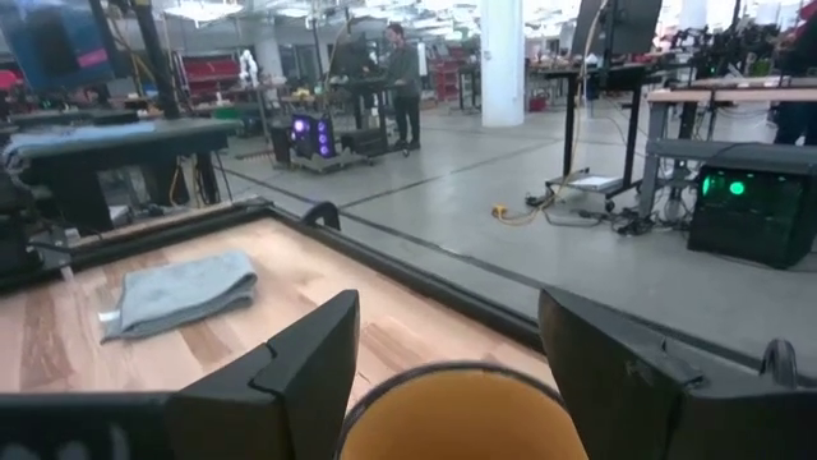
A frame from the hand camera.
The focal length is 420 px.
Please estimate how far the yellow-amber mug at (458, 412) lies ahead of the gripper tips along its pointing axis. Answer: The yellow-amber mug at (458, 412) is 0.073 metres ahead.
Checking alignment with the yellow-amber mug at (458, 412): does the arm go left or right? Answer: right
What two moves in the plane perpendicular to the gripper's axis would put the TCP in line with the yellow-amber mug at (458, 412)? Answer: Move the gripper 0.015 metres to the right and 0.108 metres down.
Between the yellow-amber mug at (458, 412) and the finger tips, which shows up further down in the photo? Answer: In the photo, the yellow-amber mug at (458, 412) appears further down.
